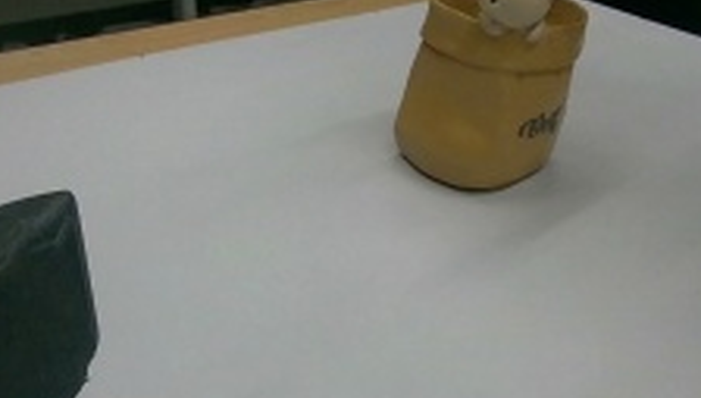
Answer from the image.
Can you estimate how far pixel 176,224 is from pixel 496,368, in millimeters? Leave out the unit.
142
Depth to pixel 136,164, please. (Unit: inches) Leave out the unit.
12.7
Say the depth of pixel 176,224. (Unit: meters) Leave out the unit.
0.284
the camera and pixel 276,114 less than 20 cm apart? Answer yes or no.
no
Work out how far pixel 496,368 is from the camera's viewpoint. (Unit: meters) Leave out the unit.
0.225
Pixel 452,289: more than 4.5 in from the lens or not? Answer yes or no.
yes
